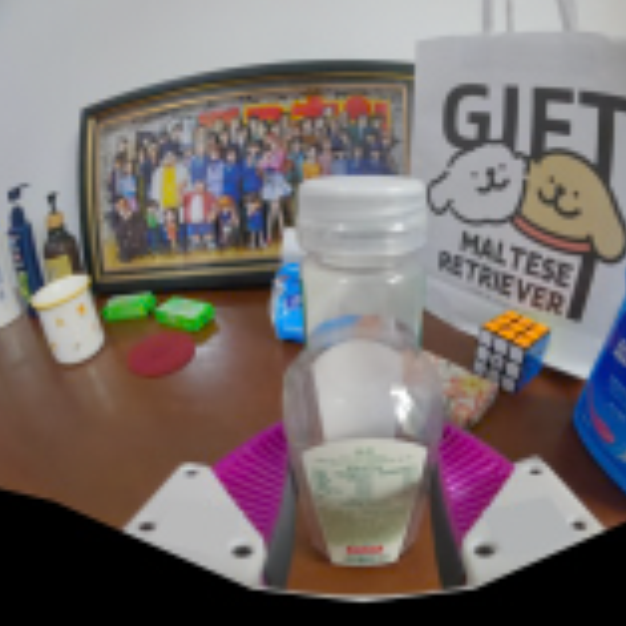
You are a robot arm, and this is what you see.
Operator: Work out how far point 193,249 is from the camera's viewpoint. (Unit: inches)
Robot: About 20.7 inches.
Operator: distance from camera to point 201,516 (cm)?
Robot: Point 201,516 sits about 7.8 centimetres away.
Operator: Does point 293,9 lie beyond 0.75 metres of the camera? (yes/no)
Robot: no
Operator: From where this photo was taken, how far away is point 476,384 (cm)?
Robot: Roughly 27.3 centimetres from the viewpoint.
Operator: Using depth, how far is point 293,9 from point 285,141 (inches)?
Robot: It comes to 10.2 inches.
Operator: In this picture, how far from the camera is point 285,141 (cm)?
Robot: That's 47.3 centimetres.
